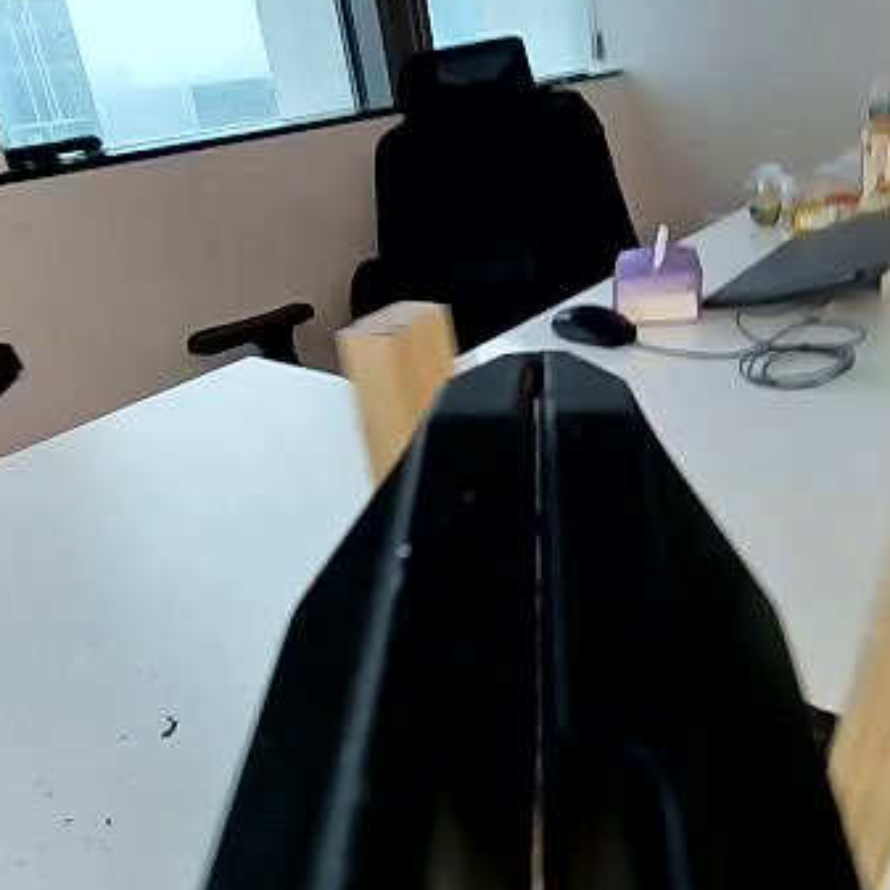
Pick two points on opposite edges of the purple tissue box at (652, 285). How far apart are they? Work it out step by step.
Actual size ≈ 9.7 cm
Opposite edges: (614, 285), (701, 285)
Size in pixels = 701 − 614 = 87 px
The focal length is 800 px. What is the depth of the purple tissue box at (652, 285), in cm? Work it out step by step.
Distance from the camera = focal length × actual size ÷ size in pixels = 800 × 9.7 ÷ 87 = 89.2 cm
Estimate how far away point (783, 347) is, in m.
0.779
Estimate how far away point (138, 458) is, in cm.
71.3
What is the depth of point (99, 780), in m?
0.386
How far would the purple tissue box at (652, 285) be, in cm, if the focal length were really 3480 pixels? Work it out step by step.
Distance from the camera = focal length × actual size ÷ size in pixels = 3480 × 9.7 ÷ 87 = 388.0 cm
